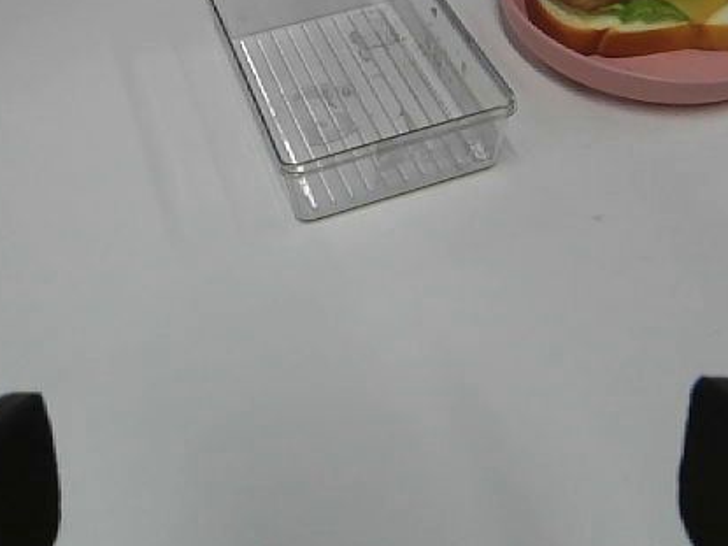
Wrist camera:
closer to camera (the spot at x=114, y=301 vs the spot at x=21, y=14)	the spot at x=114, y=301
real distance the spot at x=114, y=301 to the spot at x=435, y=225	6.8 inches
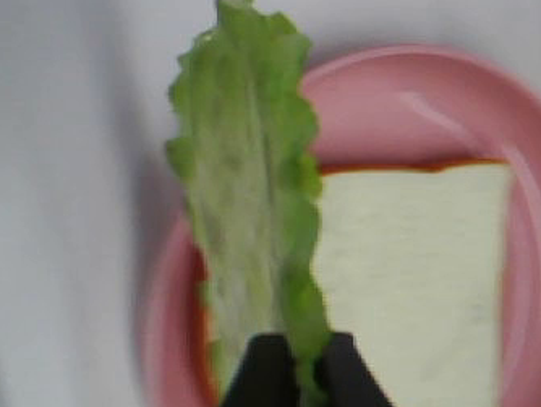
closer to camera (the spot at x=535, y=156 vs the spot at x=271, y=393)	the spot at x=271, y=393
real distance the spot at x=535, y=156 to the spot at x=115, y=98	7.1 inches
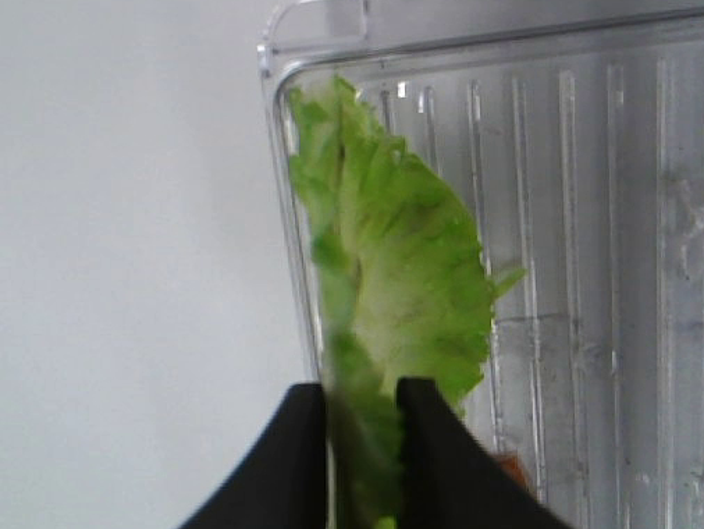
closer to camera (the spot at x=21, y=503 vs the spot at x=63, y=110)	the spot at x=63, y=110
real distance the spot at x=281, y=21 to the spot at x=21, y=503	6.9 inches
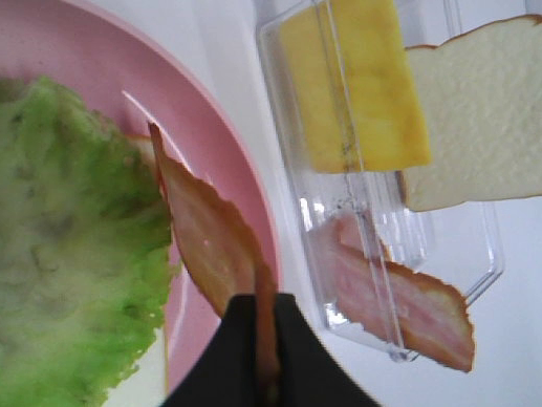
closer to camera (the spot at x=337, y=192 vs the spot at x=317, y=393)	the spot at x=317, y=393
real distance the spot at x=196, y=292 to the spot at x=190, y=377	5.6 inches
